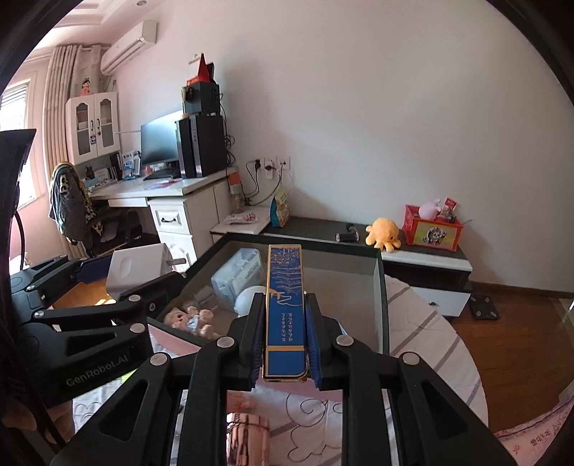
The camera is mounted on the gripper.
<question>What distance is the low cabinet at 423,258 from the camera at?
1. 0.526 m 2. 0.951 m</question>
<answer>2</answer>
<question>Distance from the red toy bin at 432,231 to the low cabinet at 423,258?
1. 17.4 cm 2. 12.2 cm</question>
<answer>1</answer>
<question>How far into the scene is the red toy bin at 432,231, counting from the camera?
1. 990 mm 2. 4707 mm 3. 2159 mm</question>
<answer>1</answer>
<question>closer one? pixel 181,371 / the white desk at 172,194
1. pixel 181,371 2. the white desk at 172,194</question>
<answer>1</answer>
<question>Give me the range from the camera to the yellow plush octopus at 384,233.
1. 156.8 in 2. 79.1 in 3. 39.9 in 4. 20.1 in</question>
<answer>3</answer>
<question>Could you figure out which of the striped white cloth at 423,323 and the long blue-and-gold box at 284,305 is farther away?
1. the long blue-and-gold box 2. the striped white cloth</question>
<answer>2</answer>
